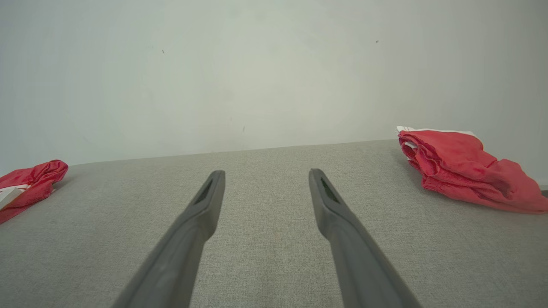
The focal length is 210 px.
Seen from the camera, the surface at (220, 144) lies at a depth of 26.8 inches.
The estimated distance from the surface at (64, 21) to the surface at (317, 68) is 28.5 inches.
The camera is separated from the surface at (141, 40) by 22.1 inches.
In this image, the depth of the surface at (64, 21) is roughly 21.9 inches.
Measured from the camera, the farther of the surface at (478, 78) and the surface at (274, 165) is the surface at (478, 78).
